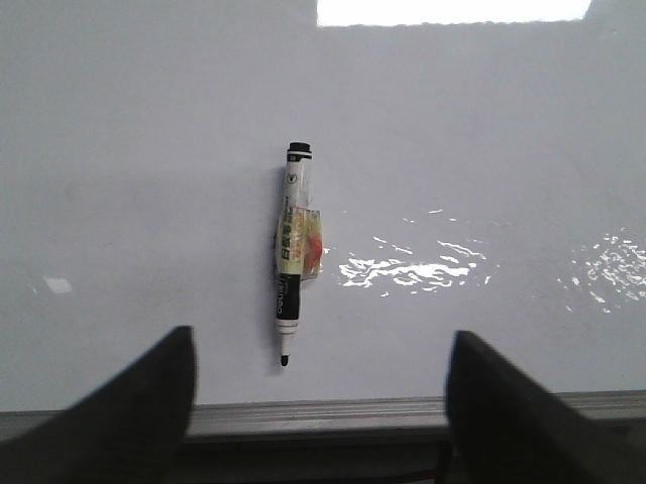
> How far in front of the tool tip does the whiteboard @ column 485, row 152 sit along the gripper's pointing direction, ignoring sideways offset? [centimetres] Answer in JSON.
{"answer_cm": 23.0}
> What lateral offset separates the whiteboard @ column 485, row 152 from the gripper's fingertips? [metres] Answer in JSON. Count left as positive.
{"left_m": -0.111}
